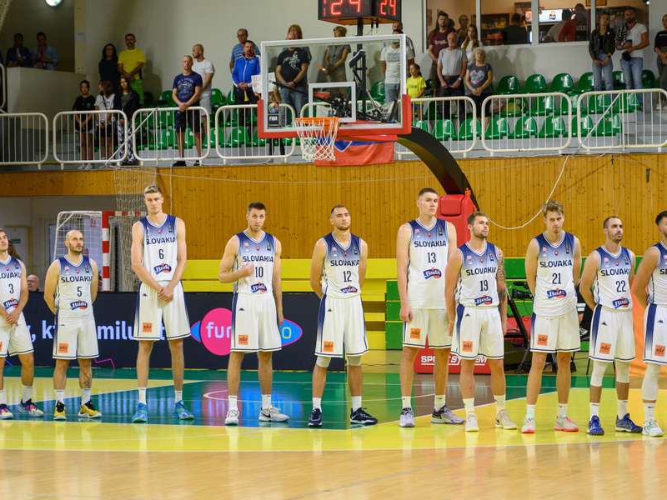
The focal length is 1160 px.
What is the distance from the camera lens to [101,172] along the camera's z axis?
22575 mm

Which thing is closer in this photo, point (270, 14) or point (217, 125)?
point (217, 125)

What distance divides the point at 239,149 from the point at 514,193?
5.51 meters

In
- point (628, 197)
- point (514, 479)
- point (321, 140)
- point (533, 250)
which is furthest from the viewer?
point (628, 197)

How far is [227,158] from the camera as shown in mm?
21499

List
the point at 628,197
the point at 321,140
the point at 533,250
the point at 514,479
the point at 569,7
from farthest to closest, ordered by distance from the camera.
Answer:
1. the point at 569,7
2. the point at 628,197
3. the point at 321,140
4. the point at 533,250
5. the point at 514,479

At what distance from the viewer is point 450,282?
37.0 feet

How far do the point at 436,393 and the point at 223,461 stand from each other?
2.92 m

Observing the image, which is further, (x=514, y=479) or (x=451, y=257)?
(x=451, y=257)

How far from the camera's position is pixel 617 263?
11010 mm

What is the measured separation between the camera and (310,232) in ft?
70.6

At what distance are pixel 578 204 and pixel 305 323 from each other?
5.68 m

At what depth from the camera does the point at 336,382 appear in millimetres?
15766

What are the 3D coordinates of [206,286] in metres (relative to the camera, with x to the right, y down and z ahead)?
(-2.36, 0.67, 21.58)

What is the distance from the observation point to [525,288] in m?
18.7

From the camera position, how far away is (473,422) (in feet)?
36.5

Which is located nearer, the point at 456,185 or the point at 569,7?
the point at 456,185

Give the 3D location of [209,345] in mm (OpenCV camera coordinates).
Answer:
(-1863, 1437, 17530)

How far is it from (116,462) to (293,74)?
803cm

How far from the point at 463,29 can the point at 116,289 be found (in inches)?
331

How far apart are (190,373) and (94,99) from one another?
9.37 metres

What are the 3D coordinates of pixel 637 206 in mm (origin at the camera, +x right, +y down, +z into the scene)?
(5071, -730, 19441)

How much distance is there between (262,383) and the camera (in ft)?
39.2
